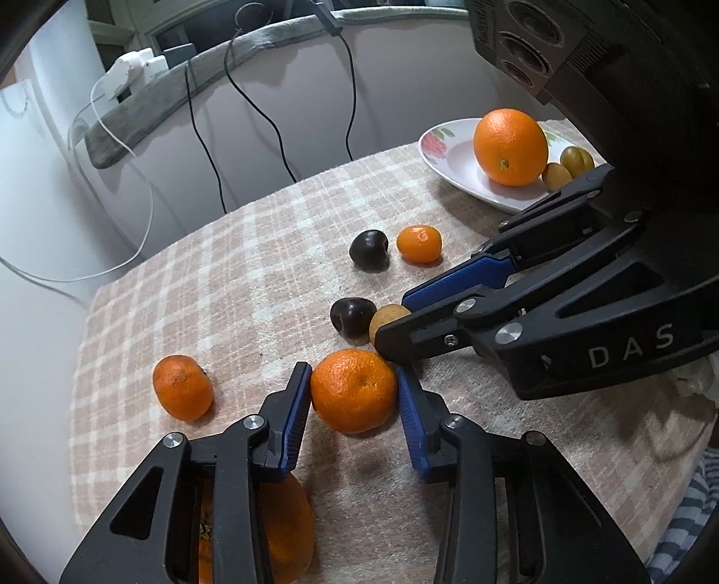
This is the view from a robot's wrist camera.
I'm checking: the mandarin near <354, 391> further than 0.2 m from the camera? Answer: nope
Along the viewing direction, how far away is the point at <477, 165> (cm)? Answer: 21.4 cm
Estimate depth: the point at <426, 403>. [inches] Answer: 3.5 in
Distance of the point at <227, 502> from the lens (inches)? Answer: 1.8 in
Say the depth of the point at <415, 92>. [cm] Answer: 38.1 cm
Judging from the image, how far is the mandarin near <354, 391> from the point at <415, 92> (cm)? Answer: 50.0 cm
